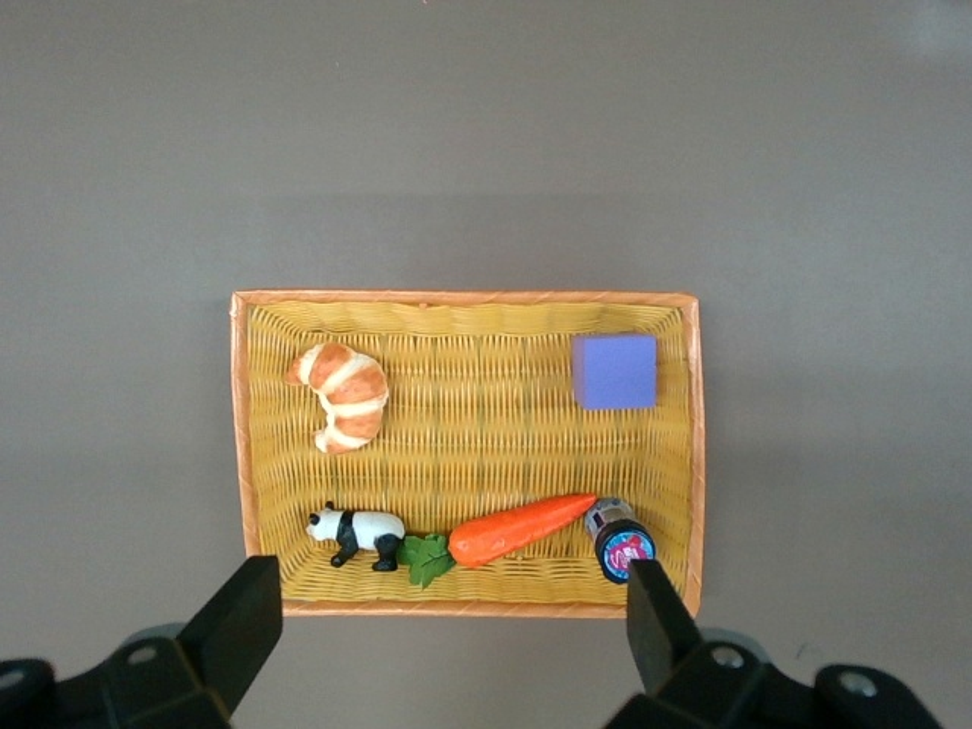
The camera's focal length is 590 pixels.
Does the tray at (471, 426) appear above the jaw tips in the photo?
Yes.
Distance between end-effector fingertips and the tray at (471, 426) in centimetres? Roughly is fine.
40 centimeters.
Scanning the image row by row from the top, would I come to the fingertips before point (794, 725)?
Yes.
